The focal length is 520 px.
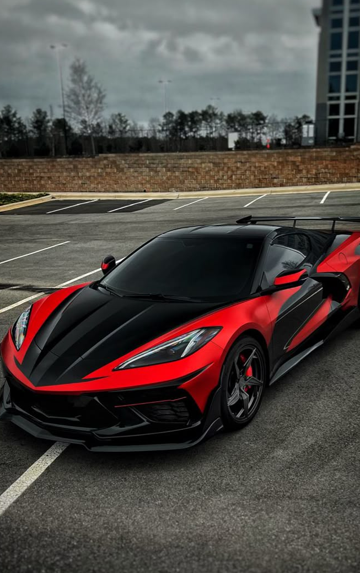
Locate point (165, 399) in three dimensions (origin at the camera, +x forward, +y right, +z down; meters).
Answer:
(3.29, -0.09, 0.71)

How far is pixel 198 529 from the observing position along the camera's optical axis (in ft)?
9.33

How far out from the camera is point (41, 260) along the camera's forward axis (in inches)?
439

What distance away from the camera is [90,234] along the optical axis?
14986 mm

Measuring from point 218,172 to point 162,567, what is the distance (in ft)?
96.1

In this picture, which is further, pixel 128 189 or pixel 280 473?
pixel 128 189

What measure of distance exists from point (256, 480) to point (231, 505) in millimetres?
295

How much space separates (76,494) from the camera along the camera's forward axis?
10.5 ft

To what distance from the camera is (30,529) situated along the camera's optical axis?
2914mm

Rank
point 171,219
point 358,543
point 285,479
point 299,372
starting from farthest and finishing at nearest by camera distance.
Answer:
1. point 171,219
2. point 299,372
3. point 285,479
4. point 358,543

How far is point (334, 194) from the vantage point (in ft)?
77.3

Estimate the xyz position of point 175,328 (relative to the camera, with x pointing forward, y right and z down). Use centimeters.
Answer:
(369, -4, 30)

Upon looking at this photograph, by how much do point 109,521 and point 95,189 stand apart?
30.8 meters

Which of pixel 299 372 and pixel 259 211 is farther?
pixel 259 211

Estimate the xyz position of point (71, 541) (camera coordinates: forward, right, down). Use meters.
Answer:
(2.80, -0.58, 1.36)

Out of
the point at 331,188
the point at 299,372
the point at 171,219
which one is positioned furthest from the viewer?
the point at 331,188

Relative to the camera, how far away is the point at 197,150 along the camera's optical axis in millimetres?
37494

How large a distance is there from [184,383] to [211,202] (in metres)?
20.6

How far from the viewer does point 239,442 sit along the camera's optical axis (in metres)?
3.73

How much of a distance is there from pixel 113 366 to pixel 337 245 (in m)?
3.28

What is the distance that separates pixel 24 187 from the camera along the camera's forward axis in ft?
109

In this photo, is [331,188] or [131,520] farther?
[331,188]

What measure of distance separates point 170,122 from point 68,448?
69.6 m
